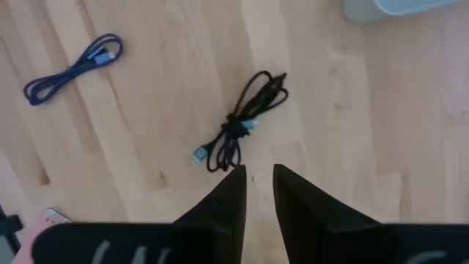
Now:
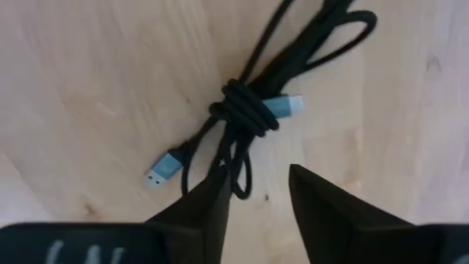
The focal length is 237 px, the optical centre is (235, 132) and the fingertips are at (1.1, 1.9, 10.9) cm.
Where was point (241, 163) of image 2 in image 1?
[232, 148]
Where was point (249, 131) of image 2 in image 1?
[237, 135]
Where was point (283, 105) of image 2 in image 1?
[250, 123]
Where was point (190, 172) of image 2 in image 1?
[210, 158]
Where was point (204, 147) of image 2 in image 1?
[218, 144]
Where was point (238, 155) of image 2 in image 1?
[233, 145]
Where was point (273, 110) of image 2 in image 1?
[246, 126]
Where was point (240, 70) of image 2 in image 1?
[234, 108]
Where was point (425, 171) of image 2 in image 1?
[352, 169]
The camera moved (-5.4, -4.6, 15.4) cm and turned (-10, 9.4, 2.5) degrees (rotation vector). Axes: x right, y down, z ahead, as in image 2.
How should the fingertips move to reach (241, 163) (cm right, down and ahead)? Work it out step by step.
Same point in image 1: (232, 148)
Lens distortion: small
Corrected for the turn = (232, 148) rotated by (10, -9.4, -2.5) degrees = (192, 107)
Disparity in y = 107 - 163 = -56 px
Pixels from centre = 107 - 132 = -25 px
Depth = (focal length × move down - pixels from centre × move ahead) / disparity = (237 × (-4.6) - (-25) × 15.4) / (-56) = (-1090.2 - (-385)) / (-56) = -705.2 / (-56) = 12.6 cm
Right of the camera = (x - centre x) × depth / focal length = (241 - 235) × 12.6 / 237 = 0.3 cm
Down from the camera = (y - centre y) × depth / focal length = (163 - 132) × 12.6 / 237 = 1.6 cm
Offset = (right, down, depth) - fingertips = (0.3, 1.6, 12.6) - (1.1, 1.9, 10.9) = (-0.8, -0.3, 1.7) cm
Would closing now pinch that exact spot? no
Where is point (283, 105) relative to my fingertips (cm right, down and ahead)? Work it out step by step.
Same point in image 1: (250, 123)
Lens distortion: small
Corrected for the turn = (250, 123) rotated by (10, -9.4, -2.5) degrees = (209, 81)
Disparity in x = 209 - 283 = -74 px
Pixels from centre = 209 - 235 = -26 px
Depth = (focal length × move right - pixels from centre × move ahead) / disparity = (237 × (-5.4) - (-26) × 15.4) / (-74) = (-1279.8 - (-400.4)) / (-74) = -879.4 / (-74) = 11.9 cm
Right of the camera = (x - centre x) × depth / focal length = (283 - 235) × 11.9 / 237 = 2.4 cm
Down from the camera = (y - centre y) × depth / focal length = (105 - 132) × 11.9 / 237 = -1.4 cm
Offset = (right, down, depth) - fingertips = (2.4, -1.4, 11.9) - (1.1, 1.9, 10.9) = (1.3, -3.3, 1.0) cm
Would closing now pinch that exact spot? no
